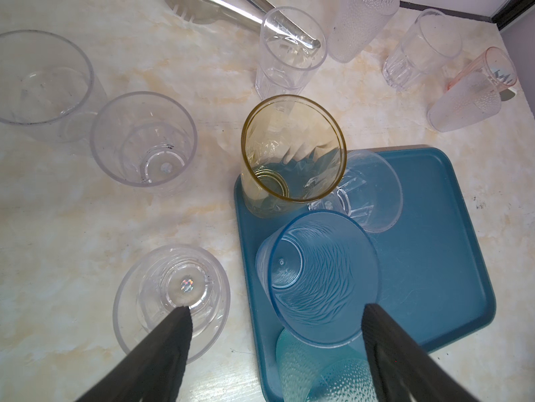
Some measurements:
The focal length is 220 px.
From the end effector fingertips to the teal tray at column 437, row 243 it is thirty-six centimetres.
